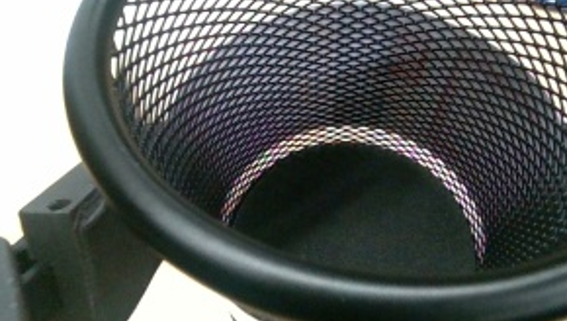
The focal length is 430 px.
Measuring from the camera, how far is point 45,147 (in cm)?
23.3

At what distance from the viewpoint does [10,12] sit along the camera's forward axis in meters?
0.30

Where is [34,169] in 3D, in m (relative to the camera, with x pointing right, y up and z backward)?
(-0.122, -0.004, -0.226)

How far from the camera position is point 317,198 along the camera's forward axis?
14.4 cm

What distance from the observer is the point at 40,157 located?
0.753 feet

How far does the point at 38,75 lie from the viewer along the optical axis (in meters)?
0.27

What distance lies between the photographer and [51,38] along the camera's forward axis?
28.4 cm

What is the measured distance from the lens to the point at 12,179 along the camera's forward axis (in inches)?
8.78

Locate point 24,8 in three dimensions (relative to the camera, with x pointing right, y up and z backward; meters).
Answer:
(-0.173, 0.103, -0.305)

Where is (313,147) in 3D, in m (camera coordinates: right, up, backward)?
(0.012, 0.005, -0.157)

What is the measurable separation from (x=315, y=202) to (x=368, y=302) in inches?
3.88

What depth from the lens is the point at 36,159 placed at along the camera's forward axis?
0.23m

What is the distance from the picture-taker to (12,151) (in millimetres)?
233

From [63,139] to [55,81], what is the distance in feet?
0.15

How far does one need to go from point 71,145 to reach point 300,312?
217mm

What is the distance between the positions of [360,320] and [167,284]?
15.4 cm
